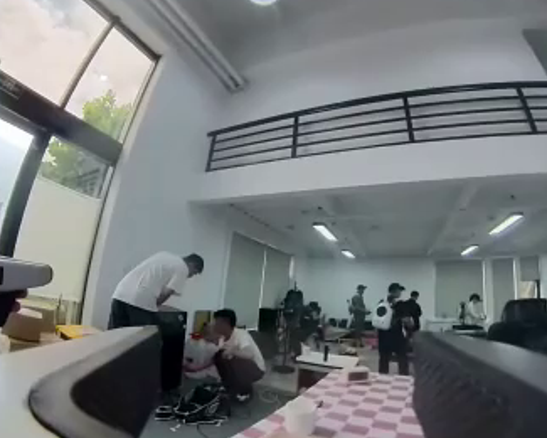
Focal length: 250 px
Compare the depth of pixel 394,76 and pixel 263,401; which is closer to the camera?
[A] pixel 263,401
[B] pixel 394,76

[A] pixel 263,401

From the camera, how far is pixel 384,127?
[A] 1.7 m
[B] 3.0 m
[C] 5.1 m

[B] 3.0 m

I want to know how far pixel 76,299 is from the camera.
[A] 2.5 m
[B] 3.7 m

[A] 2.5 m

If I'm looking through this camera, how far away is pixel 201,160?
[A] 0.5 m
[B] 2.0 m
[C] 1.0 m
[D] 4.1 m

[D] 4.1 m

